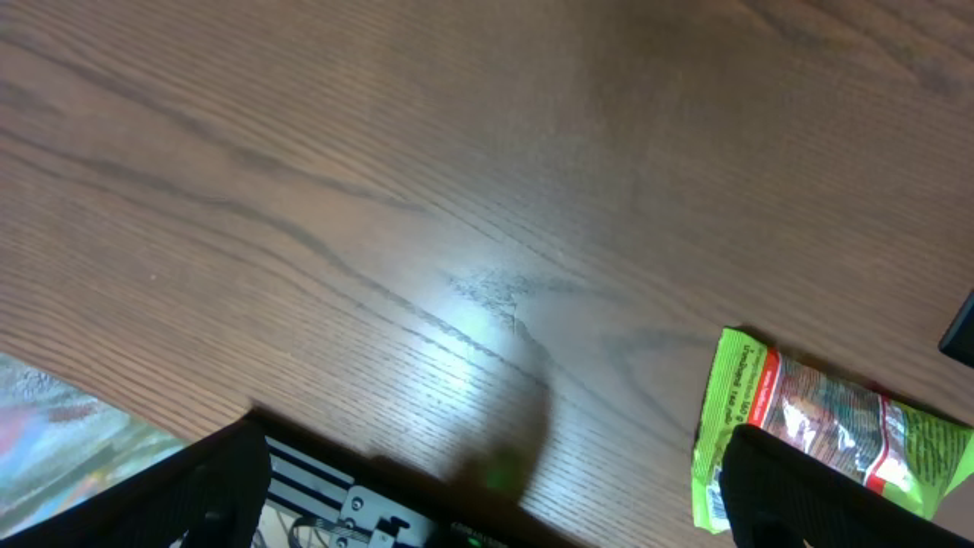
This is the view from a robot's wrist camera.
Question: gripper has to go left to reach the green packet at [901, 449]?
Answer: No

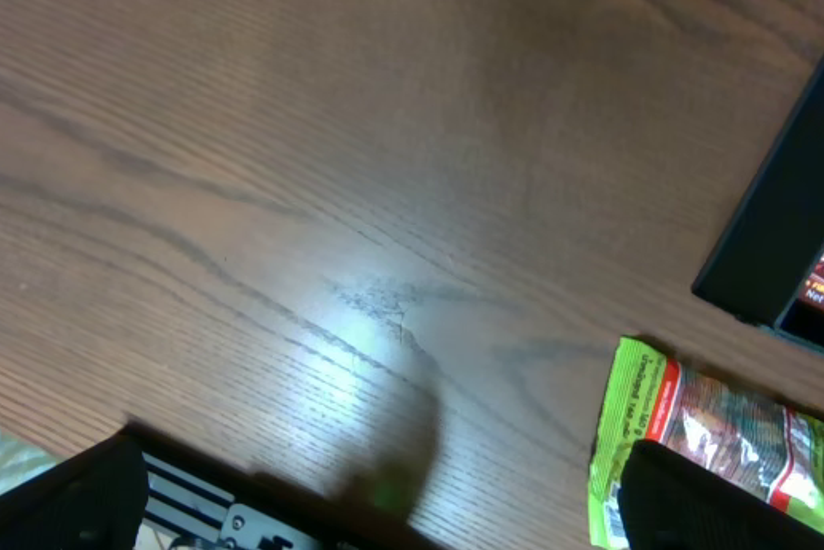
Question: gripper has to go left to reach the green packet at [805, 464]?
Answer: No

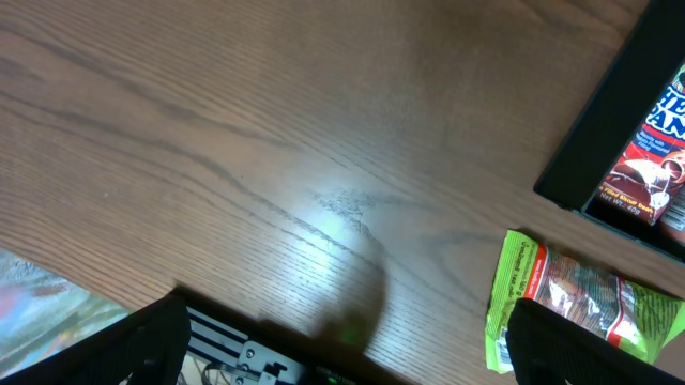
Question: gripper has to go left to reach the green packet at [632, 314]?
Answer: No

